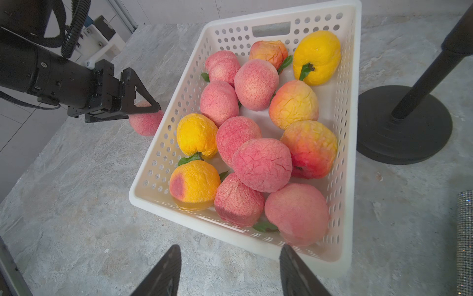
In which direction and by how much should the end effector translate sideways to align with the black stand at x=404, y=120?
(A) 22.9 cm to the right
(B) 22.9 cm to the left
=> (A) 22.9 cm to the right
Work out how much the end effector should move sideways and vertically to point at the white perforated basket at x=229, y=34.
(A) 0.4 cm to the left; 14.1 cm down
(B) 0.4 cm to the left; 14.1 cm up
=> (B) 0.4 cm to the left; 14.1 cm up
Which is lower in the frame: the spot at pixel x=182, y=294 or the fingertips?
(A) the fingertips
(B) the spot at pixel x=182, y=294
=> (B) the spot at pixel x=182, y=294
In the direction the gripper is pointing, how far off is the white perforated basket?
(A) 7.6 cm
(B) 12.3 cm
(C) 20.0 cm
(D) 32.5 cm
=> (D) 32.5 cm
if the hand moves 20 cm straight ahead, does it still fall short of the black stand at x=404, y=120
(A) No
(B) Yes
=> (A) No
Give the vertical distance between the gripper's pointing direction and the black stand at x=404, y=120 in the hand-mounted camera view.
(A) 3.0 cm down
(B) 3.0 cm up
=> (B) 3.0 cm up
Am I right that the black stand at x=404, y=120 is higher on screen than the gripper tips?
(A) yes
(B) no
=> (A) yes
